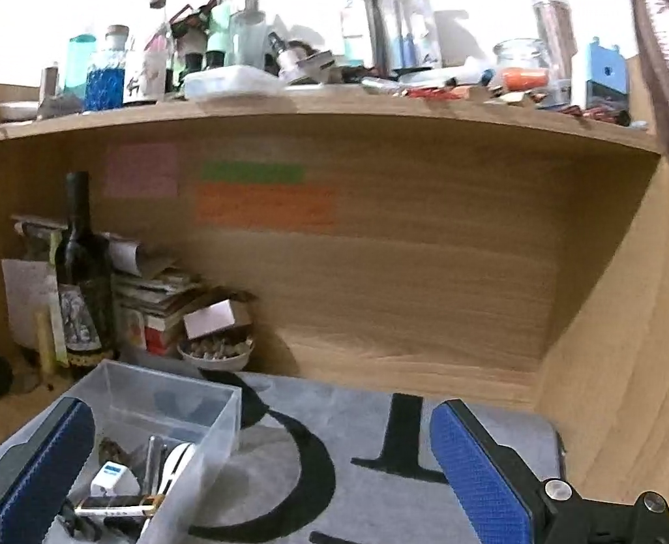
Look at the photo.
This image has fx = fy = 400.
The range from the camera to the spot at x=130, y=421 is 39 cm.
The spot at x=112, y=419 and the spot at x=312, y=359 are 30 cm apart.
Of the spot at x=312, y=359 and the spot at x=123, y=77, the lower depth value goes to the spot at x=123, y=77.
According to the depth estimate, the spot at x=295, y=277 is 57 cm from the camera.
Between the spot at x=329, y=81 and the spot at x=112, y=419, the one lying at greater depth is the spot at x=112, y=419.
